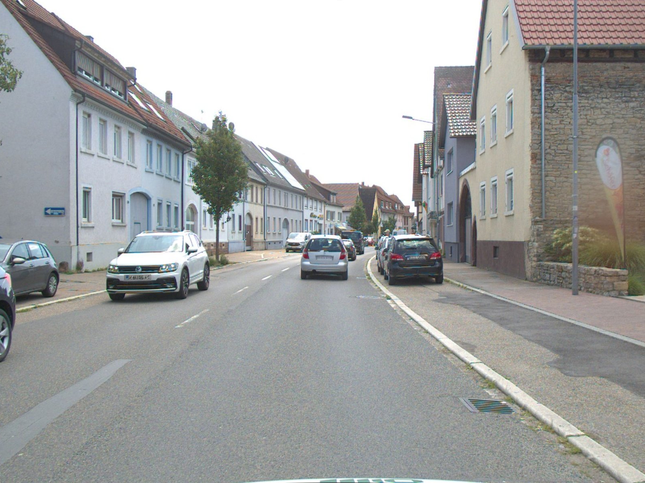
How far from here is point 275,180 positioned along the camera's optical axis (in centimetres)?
7298

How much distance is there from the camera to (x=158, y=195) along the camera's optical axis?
35.9 meters

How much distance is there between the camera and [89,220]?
1071 inches

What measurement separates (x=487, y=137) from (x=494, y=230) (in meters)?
3.90

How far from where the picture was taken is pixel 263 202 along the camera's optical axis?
68978mm

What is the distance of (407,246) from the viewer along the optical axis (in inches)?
813

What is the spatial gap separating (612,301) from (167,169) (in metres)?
29.4

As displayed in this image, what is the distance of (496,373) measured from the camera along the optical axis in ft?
24.3

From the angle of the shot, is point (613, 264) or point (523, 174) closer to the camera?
point (613, 264)

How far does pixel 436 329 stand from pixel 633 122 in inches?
517

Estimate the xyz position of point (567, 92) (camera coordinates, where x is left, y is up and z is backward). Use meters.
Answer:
(-7.67, 4.45, -20.21)

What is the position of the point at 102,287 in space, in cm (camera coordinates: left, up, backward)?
(688, -138, -2059)

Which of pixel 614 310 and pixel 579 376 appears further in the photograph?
pixel 614 310

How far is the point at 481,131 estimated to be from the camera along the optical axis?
27.7 meters

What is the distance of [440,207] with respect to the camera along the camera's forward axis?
43.8 meters

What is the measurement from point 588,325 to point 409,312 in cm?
400

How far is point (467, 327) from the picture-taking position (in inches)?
432

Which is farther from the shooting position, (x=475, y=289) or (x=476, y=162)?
(x=476, y=162)

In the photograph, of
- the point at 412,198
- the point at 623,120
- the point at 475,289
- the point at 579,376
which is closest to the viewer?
the point at 579,376

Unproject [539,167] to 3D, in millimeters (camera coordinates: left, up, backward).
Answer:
(-6810, 2220, -20301)

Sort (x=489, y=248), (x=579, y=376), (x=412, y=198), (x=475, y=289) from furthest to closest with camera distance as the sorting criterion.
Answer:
(x=412, y=198), (x=489, y=248), (x=475, y=289), (x=579, y=376)

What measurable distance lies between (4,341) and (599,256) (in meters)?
13.5

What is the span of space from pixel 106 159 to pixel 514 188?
17353mm
